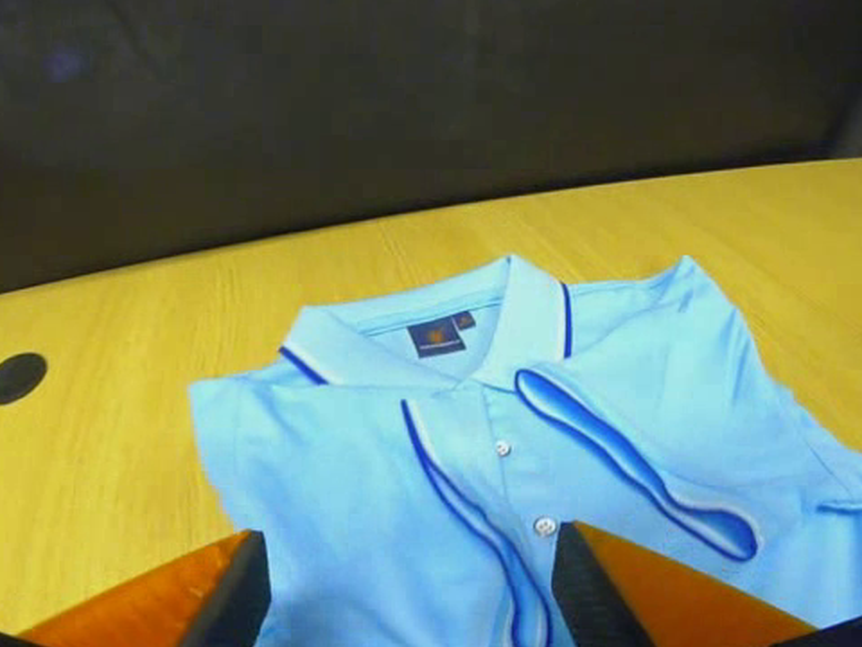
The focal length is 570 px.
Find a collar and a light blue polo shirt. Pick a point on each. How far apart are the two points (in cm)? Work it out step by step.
Collar: pixel (329, 345), depth ~ 32.0 cm
Light blue polo shirt: pixel (593, 408), depth ~ 25.5 cm
Offset across the image ~ 13.4 cm
Depth offset = 32.0 - 25.5 = 6.5 cm
Distance = sqrt(offset across the image**2 + depth offset**2) = sqrt(13.4**2 + 6.5**2) = 14.9 cm
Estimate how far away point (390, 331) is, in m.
0.336
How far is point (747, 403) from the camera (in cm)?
24.2
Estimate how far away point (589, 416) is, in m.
0.251
